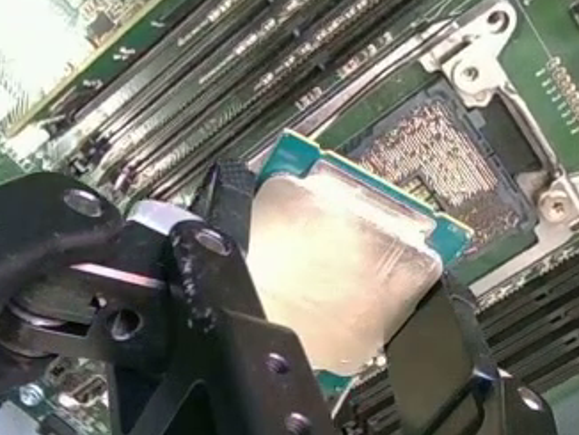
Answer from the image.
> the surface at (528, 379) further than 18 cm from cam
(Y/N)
Y
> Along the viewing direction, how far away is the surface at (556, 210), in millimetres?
196 mm
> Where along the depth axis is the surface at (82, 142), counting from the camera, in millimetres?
189 mm
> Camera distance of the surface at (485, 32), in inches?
7.1 in
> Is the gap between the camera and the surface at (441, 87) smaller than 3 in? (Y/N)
N
